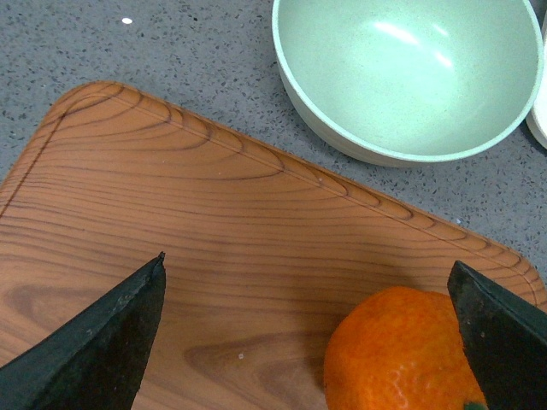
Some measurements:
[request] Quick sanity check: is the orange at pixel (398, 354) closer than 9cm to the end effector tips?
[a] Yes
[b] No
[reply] [a]
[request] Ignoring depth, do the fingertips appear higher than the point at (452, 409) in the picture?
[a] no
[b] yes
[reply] [b]
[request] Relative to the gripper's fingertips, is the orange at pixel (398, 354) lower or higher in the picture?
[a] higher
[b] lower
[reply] [b]
